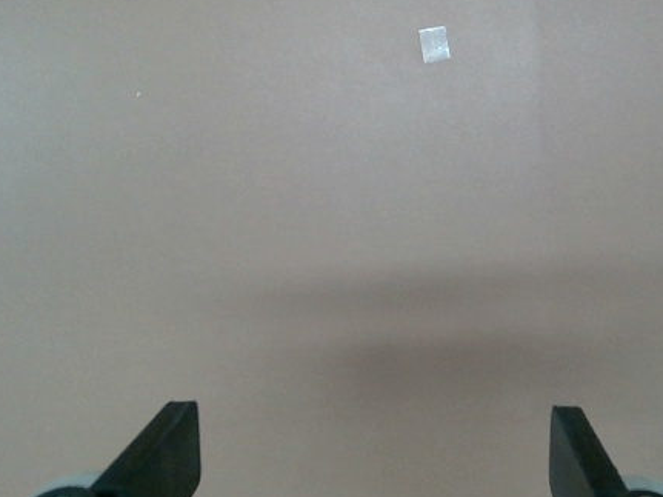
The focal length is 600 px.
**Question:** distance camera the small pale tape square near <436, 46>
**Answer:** The small pale tape square near <436, 46> sits about 53.9 centimetres away.

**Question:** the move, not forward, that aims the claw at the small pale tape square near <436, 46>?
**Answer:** The offset is 3.0 centimetres right and 16.1 centimetres up.

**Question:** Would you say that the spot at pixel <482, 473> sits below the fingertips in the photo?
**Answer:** Yes.

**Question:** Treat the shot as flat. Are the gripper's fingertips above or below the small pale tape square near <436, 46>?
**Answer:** The gripper's fingertips appear below the small pale tape square near <436, 46> in the shot.

